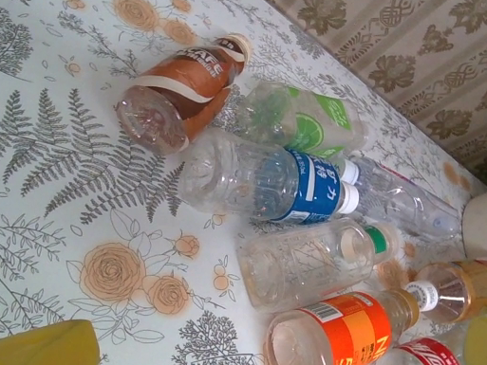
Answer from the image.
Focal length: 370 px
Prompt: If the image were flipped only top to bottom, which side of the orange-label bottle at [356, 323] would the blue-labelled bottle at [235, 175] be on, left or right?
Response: left

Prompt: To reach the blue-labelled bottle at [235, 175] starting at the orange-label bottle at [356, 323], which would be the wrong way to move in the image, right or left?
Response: right

